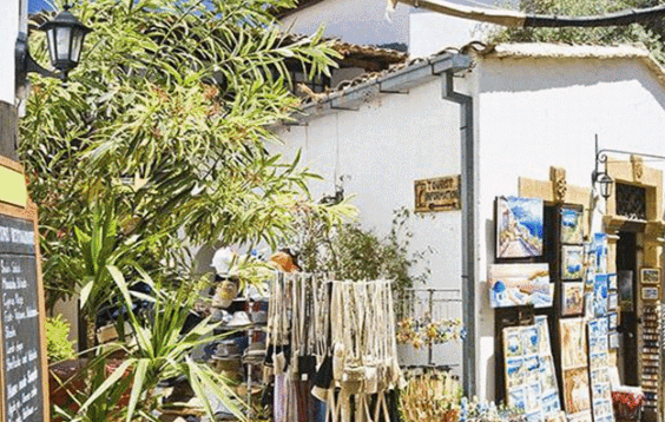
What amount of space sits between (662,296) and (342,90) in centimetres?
485

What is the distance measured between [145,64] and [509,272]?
14.5ft

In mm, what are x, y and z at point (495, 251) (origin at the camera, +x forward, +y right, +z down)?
(8756, 1492, 369)

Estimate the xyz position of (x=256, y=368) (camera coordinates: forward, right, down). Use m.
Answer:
(9.76, -0.76, 1.58)

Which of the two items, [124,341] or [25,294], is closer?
[25,294]

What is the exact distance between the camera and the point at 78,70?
5442 mm

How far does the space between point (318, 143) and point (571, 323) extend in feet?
11.1

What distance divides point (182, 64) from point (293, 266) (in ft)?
13.3

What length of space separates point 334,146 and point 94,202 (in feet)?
18.3

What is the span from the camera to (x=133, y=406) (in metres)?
4.02

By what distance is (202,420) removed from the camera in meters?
9.31

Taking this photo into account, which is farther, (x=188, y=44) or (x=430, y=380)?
(x=430, y=380)

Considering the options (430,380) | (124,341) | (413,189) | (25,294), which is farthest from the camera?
(413,189)

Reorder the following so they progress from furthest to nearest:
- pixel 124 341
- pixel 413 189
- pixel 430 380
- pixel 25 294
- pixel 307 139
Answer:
pixel 307 139, pixel 413 189, pixel 430 380, pixel 124 341, pixel 25 294

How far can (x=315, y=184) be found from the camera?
1073 centimetres

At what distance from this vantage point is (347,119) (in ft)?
33.8

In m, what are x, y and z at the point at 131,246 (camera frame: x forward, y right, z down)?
(4.59, -0.93, 0.17)

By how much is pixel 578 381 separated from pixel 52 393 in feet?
20.5

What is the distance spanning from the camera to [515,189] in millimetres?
9067

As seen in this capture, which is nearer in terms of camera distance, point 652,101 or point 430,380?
point 430,380

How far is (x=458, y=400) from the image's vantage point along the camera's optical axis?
26.3 feet

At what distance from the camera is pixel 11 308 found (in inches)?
125

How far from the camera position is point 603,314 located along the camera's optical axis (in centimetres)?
1030
